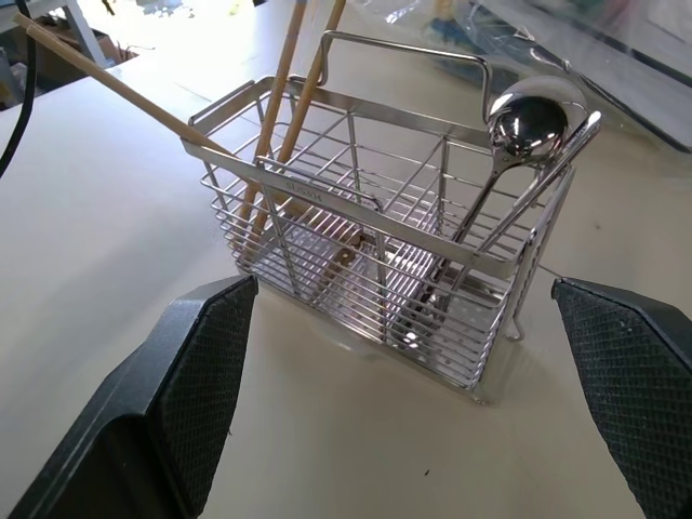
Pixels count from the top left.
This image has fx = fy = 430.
Operator: How far would I have to move to get from pixel column 657, row 154 to pixel column 604, row 297 in a straight line?
[a] 44 cm
[b] 11 cm
[c] 22 cm
[d] 86 cm
Robot: a
Operator: Distance of pixel column 604, row 297 from the lens?
[a] 66 cm
[b] 8 cm
[c] 17 cm
[d] 33 cm
Robot: b
Operator: How far is pixel column 335, row 301 from where the picture was taken?
[a] 62 cm
[b] 33 cm
[c] 17 cm
[d] 9 cm
Robot: b
